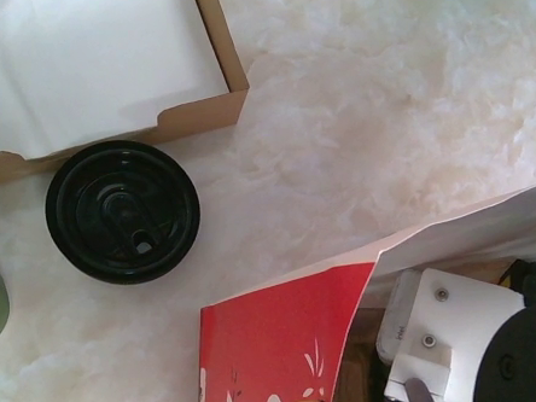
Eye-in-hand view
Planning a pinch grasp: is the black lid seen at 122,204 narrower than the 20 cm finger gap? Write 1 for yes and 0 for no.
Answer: 1
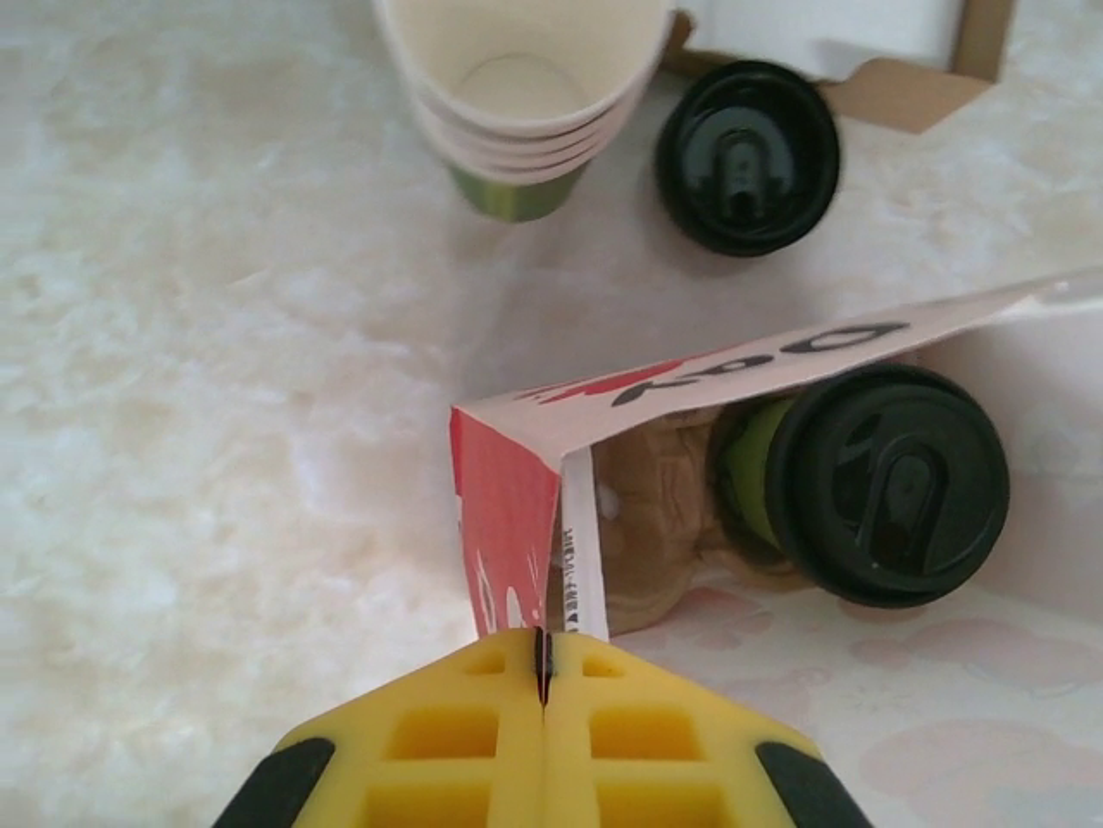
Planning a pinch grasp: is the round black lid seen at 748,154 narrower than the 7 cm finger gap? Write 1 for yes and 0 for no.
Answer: 0
